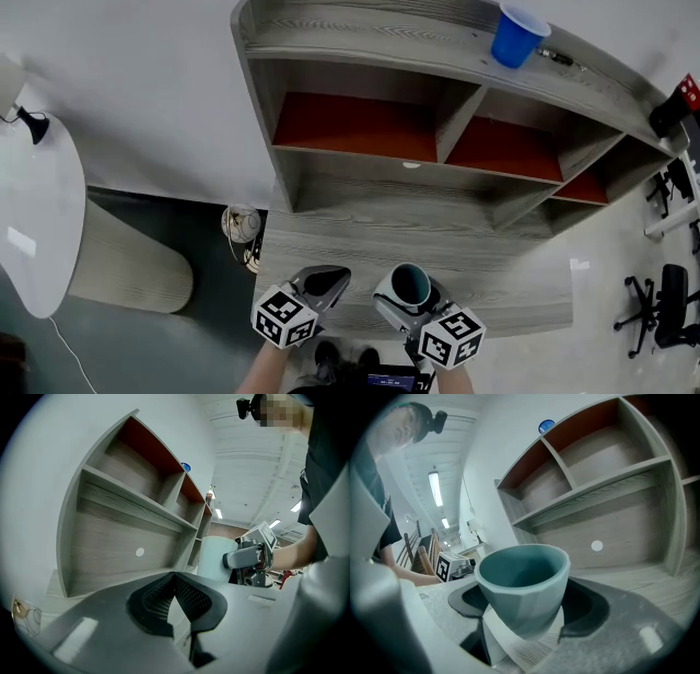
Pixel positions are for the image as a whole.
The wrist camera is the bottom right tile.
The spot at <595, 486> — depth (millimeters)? 169 mm
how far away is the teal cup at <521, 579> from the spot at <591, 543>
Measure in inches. 13.7 in
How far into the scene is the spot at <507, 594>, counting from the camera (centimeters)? 4.9 cm
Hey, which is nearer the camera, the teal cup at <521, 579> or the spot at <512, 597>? the spot at <512, 597>
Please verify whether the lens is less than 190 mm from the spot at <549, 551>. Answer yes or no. yes
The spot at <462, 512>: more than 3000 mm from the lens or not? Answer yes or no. no
